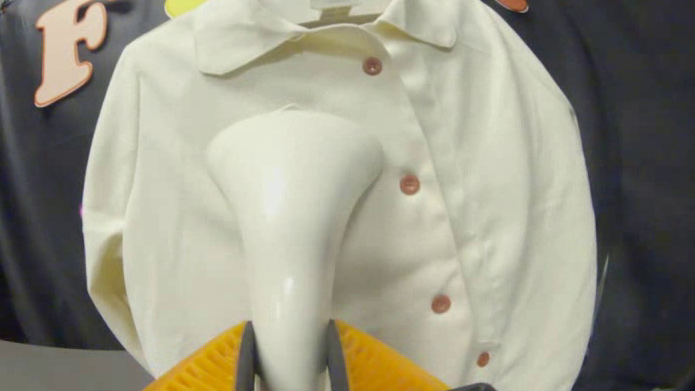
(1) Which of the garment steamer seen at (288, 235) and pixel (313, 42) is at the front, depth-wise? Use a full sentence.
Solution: Out of the garment steamer seen at (288, 235) and pixel (313, 42), closest to the camera is the garment steamer seen at (288, 235).
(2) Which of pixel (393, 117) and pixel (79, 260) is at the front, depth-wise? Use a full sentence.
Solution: Out of pixel (393, 117) and pixel (79, 260), closest to the camera is pixel (393, 117).
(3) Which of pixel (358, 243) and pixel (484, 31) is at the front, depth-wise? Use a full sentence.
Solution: Out of pixel (358, 243) and pixel (484, 31), closest to the camera is pixel (358, 243).
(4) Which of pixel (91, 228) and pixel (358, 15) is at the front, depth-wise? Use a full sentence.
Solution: Out of pixel (91, 228) and pixel (358, 15), closest to the camera is pixel (91, 228).
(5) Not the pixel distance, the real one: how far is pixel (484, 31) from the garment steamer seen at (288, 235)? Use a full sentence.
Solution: Taking depth into account, pixel (484, 31) and the garment steamer seen at (288, 235) are 0.291 m apart.
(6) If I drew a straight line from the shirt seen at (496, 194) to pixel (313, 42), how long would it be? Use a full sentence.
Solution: The distance of the shirt seen at (496, 194) from pixel (313, 42) is about 0.184 m.
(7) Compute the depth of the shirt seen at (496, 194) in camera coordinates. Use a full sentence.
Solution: By my estimate, the shirt seen at (496, 194) is 0.229 m from the camera.
